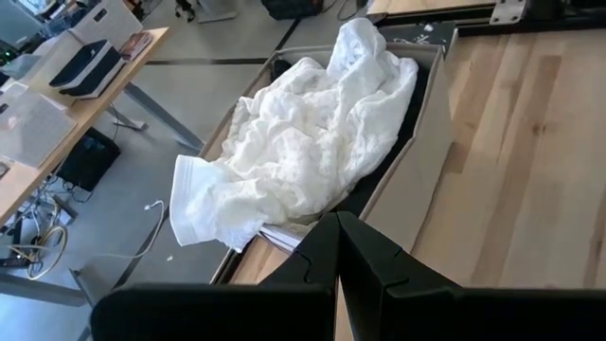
Hey, which is nearer the camera, the spot at x=253, y=201 or the spot at x=546, y=189? spot at x=253, y=201
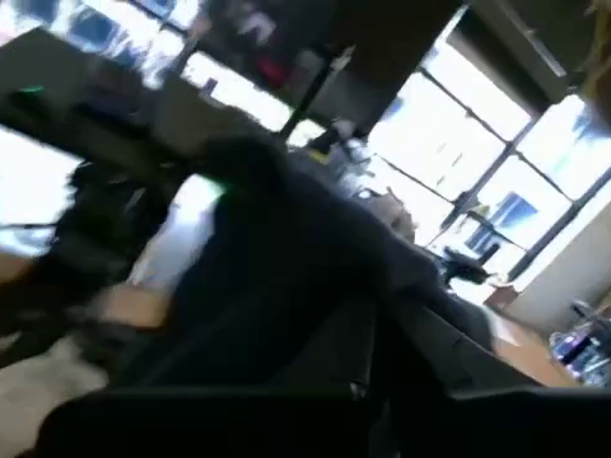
Hey, which is nearer the camera, the spot at x=350, y=325 or the spot at x=183, y=395? spot at x=183, y=395
